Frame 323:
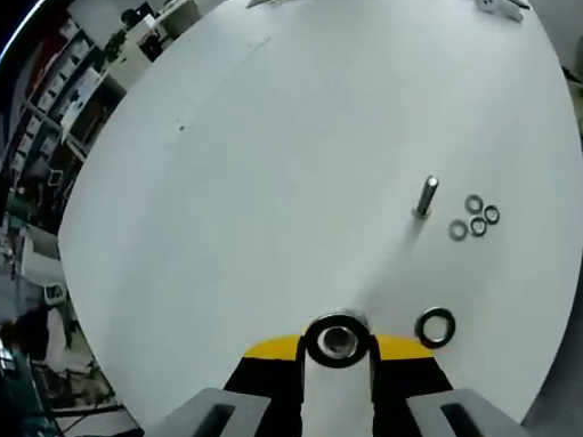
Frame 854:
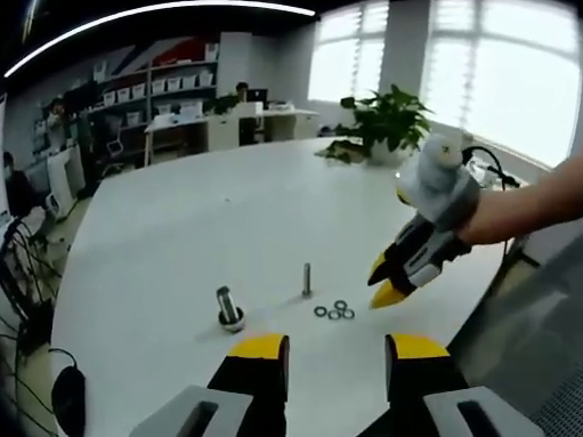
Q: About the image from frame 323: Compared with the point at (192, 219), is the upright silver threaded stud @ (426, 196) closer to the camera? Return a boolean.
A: True
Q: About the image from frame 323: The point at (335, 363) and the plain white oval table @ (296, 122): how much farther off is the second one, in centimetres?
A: About 16.9 centimetres.
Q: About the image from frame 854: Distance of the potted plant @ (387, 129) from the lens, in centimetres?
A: About 81.2 centimetres.
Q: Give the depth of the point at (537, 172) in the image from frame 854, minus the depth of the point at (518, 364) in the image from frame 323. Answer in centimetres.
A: 110.7 centimetres.
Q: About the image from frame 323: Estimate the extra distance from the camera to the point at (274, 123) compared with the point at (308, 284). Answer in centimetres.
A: About 7.8 centimetres.
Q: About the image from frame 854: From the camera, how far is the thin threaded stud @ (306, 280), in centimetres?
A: About 33.2 centimetres.
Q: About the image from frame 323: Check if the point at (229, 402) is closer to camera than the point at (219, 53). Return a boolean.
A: True
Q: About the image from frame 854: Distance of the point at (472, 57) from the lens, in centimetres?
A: About 146.6 centimetres.
